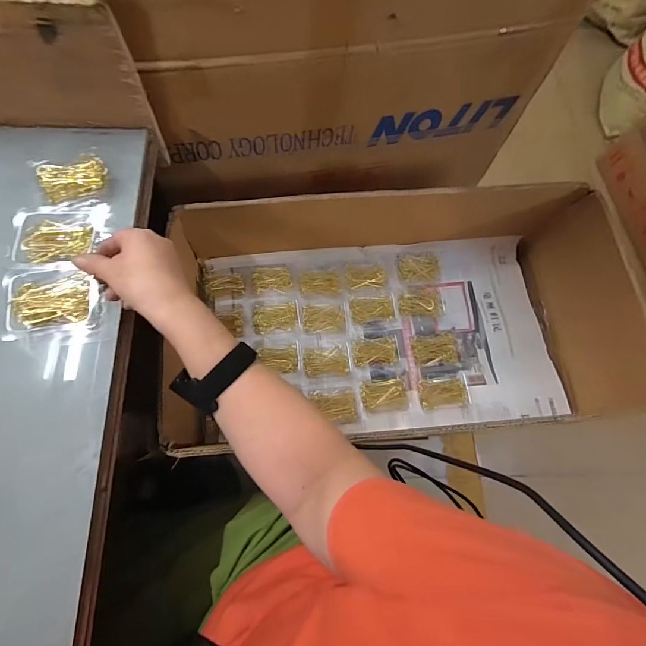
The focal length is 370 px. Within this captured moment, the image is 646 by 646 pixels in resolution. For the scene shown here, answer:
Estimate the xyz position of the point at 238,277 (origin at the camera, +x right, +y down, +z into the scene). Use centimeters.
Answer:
(-15.5, -8.1, 64.4)

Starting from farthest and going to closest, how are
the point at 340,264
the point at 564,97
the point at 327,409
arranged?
the point at 564,97 > the point at 340,264 > the point at 327,409

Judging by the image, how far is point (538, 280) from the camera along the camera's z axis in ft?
2.305

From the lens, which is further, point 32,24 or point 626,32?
point 626,32

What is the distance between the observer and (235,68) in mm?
441

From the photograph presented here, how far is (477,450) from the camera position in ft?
3.783

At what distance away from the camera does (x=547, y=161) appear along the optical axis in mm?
1667

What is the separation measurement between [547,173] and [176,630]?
76.50 inches

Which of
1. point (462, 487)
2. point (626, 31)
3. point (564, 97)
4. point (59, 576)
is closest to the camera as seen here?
point (59, 576)

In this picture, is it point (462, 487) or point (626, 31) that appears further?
point (626, 31)

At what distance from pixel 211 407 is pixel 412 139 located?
53.1 centimetres

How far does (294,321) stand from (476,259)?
35.5cm

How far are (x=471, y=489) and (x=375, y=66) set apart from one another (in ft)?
3.572

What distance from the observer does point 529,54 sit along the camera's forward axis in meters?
0.532

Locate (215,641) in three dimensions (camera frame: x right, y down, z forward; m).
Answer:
(-0.106, 0.307, 0.354)

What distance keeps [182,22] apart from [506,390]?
0.673 m

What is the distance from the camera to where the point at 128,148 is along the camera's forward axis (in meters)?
0.425

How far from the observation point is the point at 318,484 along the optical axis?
301 mm

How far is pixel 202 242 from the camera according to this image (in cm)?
60.3

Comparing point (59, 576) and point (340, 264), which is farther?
point (340, 264)

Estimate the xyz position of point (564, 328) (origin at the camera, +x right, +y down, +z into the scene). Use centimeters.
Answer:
(38.2, 0.9, 63.8)

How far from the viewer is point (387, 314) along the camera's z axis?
2.153 ft

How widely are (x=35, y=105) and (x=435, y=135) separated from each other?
1.876 ft
